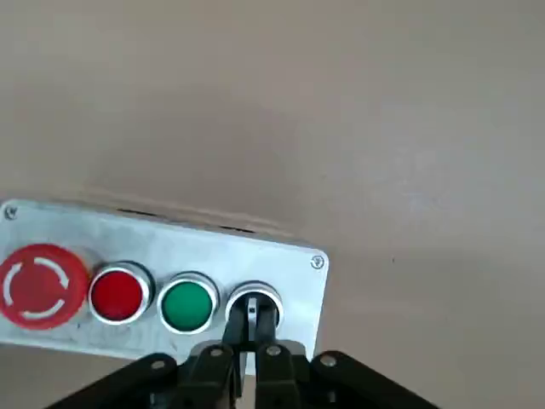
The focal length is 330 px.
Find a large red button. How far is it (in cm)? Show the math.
Location: (44, 279)
Edges: (44, 244), (44, 329)
Size in pixels = 329 - 244 = 85 px
Physical size ~ 3.8 cm
Distance from the camera = focal length * physical size / size in pixels = 330 * 3.8 / 85 = 14.8 cm
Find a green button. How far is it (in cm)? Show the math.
Location: (186, 306)
Edges: (162, 306), (211, 306)
Size in pixels = 211 - 162 = 49 px
Physical size ~ 2.3 cm
Distance from the camera = focal length * physical size / size in pixels = 330 * 2.3 / 49 = 15.5 cm
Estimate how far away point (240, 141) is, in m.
0.23
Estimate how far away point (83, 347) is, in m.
0.16
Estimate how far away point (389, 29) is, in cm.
24.1
